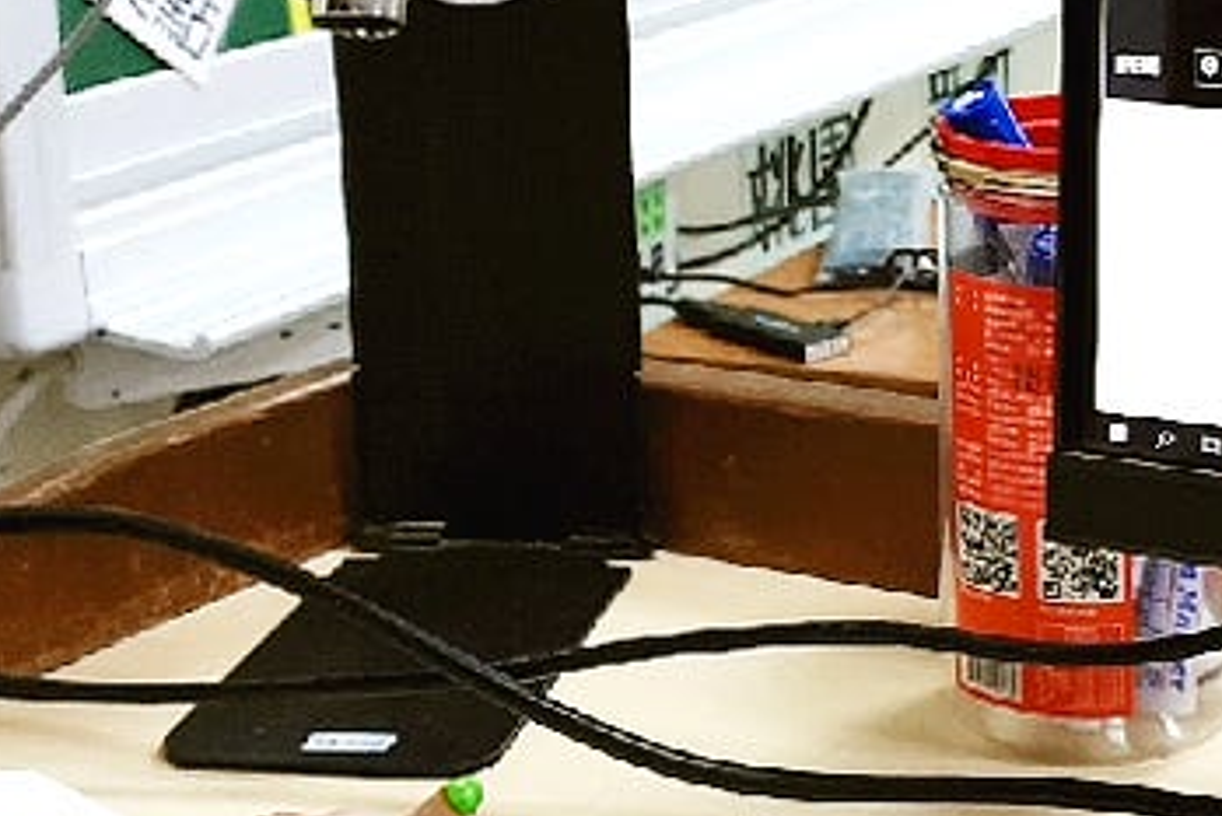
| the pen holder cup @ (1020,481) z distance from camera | 962 millimeters |
